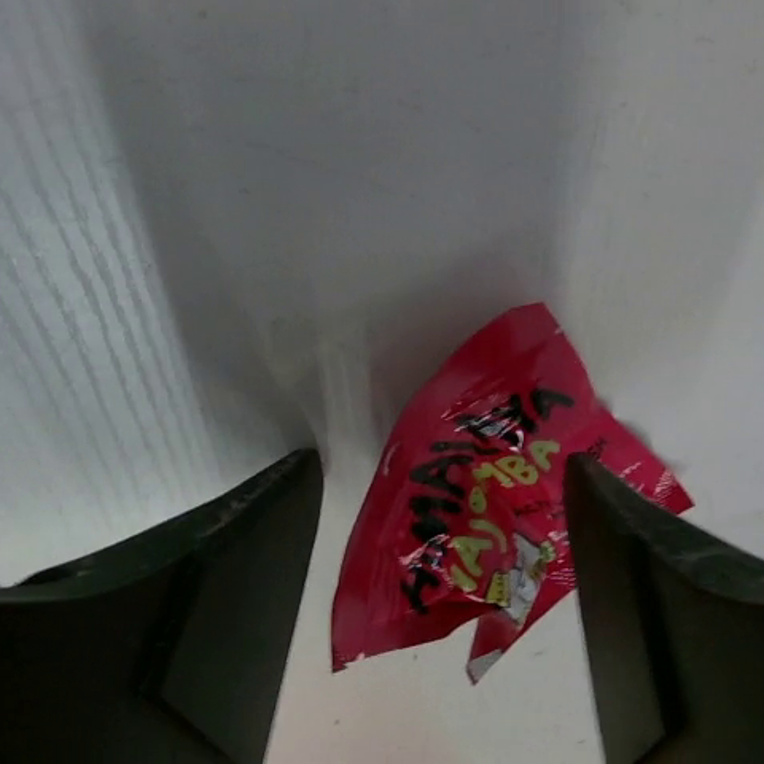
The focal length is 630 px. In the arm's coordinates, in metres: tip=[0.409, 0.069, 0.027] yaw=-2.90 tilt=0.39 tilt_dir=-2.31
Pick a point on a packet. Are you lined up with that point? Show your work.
Packet: pixel (460, 537)
Where the gripper would land: (438, 458)
Gap right in the image ≈ 0.000 m
Gap up in the image ≈ -0.005 m
Image right, in the arm's axes = (cos(yaw), sin(yaw)) = (cos(-2.90), sin(-2.90)) = (-0.971, -0.239)
Image up, in the arm's axes = (-sin(yaw), cos(yaw)) = (0.239, -0.971)
Move = gap right × image right + gap up × image up = 0.000 × (-0.971, -0.239) + (-0.005) × (0.239, -0.971) = (-0.001, 0.005) m
Target = tip + move = (0.409, 0.069) + (-0.001, 0.005) = (0.408, 0.074) m
Length of the move = √((-0.001)² + 0.005²) = 0.005 m
Lined up (within 0.02 m)? 0.005 < 0.02, so yes
